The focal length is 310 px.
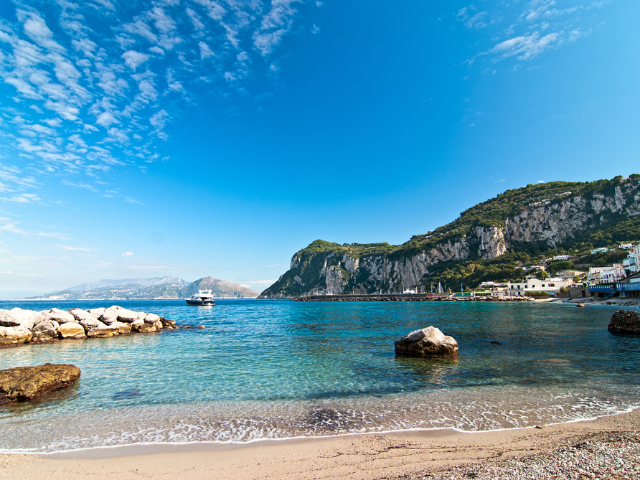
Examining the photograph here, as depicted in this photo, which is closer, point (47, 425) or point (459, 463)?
point (459, 463)

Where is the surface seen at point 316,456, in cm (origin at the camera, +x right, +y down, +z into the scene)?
(-10, 468, 674)

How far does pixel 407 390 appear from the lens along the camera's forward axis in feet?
38.4

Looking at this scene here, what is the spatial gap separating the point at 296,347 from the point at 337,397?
38.1 feet

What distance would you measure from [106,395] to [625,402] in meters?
17.5

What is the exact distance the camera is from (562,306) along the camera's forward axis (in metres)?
74.1

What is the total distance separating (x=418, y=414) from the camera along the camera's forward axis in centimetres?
927

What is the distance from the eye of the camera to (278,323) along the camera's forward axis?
141 feet

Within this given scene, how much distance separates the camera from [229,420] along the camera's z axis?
29.3 feet

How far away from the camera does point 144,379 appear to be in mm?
13657

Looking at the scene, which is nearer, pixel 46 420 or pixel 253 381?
pixel 46 420

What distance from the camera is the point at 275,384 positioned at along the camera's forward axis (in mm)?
12660

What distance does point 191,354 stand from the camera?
66.0 feet

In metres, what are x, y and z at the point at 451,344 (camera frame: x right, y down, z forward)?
(7.51, 6.02, 18.21)

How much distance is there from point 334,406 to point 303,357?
845 centimetres

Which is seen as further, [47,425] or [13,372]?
[13,372]

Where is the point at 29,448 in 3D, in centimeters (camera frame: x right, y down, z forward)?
(-691, 497, 724)

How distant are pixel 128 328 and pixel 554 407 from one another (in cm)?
3815

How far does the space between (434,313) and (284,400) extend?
53317 mm

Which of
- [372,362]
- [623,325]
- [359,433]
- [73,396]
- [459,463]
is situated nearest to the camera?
[459,463]

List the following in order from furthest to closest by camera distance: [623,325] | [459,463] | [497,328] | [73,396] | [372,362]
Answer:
[497,328] > [623,325] > [372,362] > [73,396] > [459,463]

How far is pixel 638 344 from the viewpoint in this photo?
21.0m

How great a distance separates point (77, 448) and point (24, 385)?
6170mm
